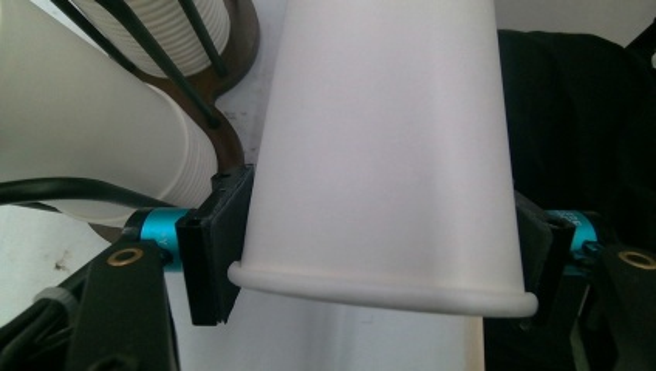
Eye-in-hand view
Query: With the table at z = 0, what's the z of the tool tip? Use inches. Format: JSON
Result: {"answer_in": 4.3}
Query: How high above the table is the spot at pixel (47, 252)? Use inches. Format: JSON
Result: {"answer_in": 0.0}
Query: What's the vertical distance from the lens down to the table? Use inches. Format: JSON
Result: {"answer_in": 8.7}
